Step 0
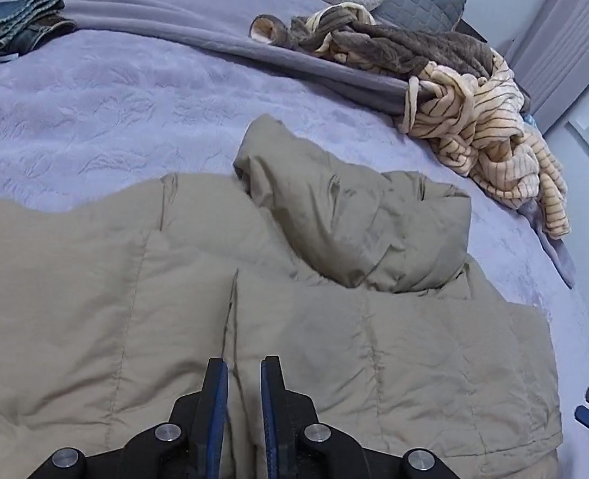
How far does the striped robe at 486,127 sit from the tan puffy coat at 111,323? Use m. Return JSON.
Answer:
{"estimate_m": 0.663}
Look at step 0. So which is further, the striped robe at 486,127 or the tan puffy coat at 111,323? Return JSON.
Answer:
{"estimate": "striped robe"}
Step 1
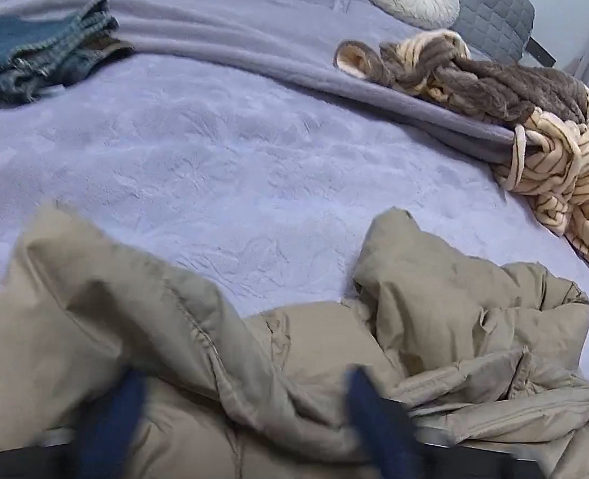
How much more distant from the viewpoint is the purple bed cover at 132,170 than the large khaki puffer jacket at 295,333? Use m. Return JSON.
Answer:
{"estimate_m": 0.067}
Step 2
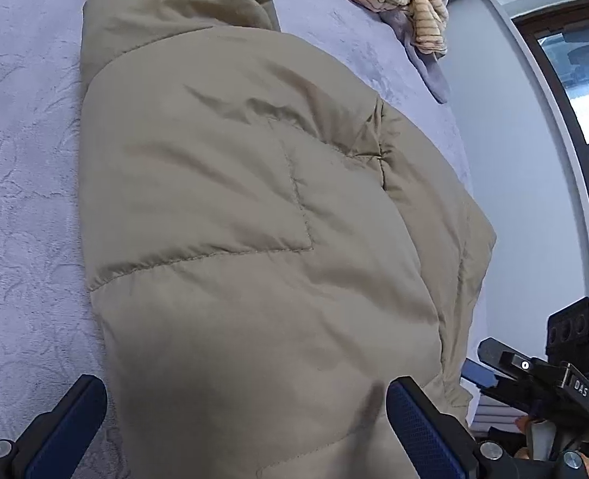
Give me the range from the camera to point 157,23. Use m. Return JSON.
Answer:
{"estimate_m": 0.125}
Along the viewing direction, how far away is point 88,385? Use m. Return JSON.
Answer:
{"estimate_m": 0.086}
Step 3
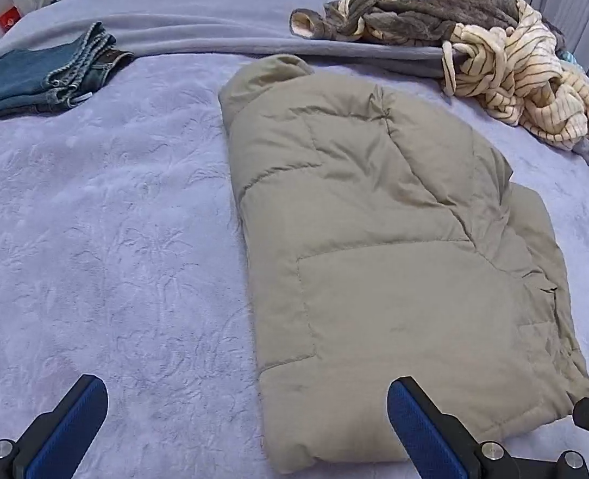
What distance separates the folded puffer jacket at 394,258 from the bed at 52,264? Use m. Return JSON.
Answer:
{"estimate_m": 0.287}
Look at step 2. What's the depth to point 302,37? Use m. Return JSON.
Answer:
{"estimate_m": 0.359}
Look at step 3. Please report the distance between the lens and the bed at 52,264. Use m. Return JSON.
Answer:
{"estimate_m": 0.249}
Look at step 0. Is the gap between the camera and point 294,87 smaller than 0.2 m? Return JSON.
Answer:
{"estimate": false}
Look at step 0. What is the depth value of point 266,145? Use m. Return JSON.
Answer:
{"estimate_m": 0.258}
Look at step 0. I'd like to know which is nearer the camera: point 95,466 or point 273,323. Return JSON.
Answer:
{"estimate": "point 95,466"}
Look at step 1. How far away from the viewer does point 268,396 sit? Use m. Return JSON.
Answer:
{"estimate_m": 0.109}
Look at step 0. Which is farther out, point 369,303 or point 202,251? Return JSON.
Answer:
{"estimate": "point 369,303"}
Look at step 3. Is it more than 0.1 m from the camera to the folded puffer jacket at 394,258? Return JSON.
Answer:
{"estimate": true}
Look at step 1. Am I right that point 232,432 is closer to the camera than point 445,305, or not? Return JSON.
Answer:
{"estimate": true}
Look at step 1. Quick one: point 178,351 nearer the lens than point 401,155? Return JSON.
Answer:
{"estimate": true}
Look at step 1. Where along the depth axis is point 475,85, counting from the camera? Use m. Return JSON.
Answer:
{"estimate_m": 0.354}
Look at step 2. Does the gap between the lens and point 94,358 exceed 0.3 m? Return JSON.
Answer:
{"estimate": false}
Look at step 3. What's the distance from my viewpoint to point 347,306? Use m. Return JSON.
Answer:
{"estimate_m": 0.183}
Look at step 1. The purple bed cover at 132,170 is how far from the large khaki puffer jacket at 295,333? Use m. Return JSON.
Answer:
{"estimate_m": 0.171}
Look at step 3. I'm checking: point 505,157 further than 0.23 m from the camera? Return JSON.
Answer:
{"estimate": true}
